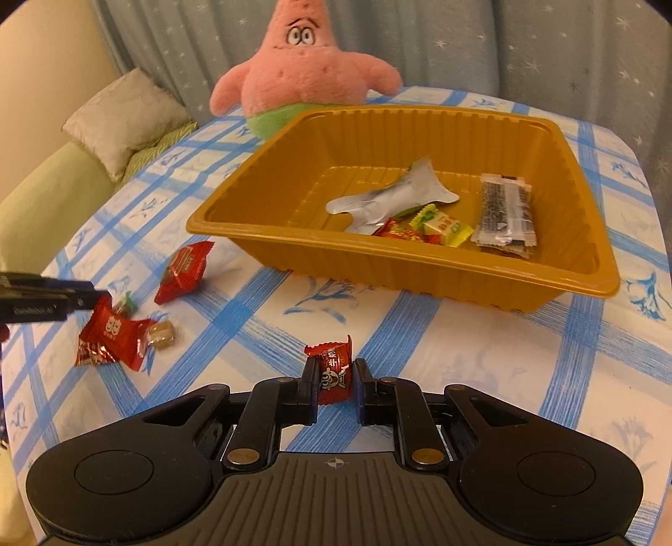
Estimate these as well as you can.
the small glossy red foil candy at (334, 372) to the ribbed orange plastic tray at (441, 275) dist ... 8.5 cm.
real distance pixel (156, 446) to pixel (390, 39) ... 79.6 cm.
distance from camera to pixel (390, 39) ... 54.1 cm.
